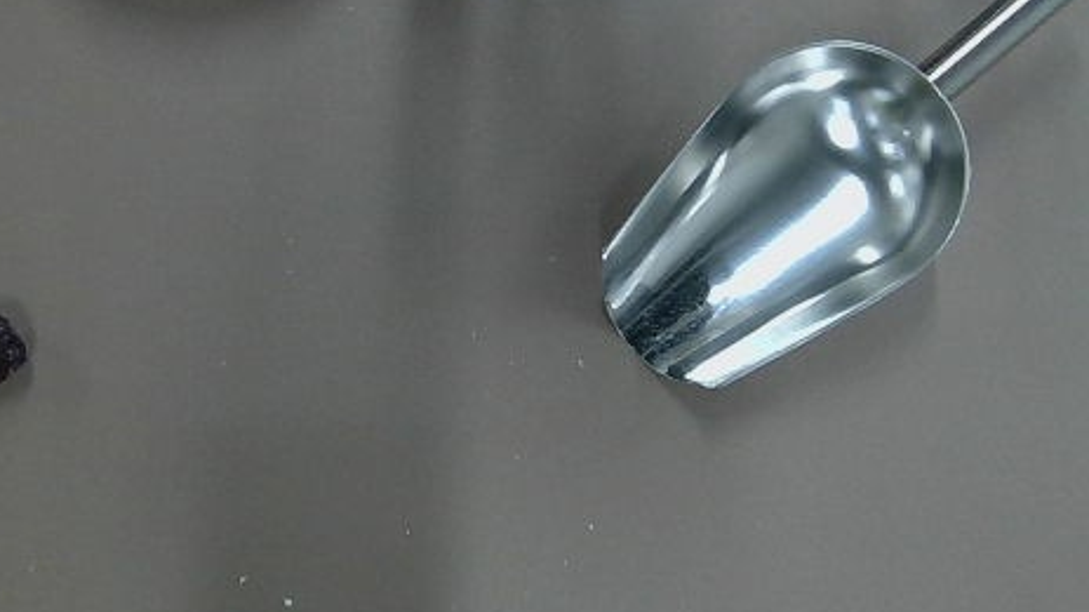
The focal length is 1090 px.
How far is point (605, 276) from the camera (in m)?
0.425
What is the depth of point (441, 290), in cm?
43.5
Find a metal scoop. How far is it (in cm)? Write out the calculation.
Location: (800, 217)
Edge pixels: (796, 52), (960, 217)
Size in the image = √((960 - 796)² + (217 - 52)²) = 233 px
Physical size ≈ 8.7 cm
Distance from the camera = focal length · physical size / size in the image = 1090 · 8.7 / 233 = 40.7 cm
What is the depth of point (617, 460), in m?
0.424
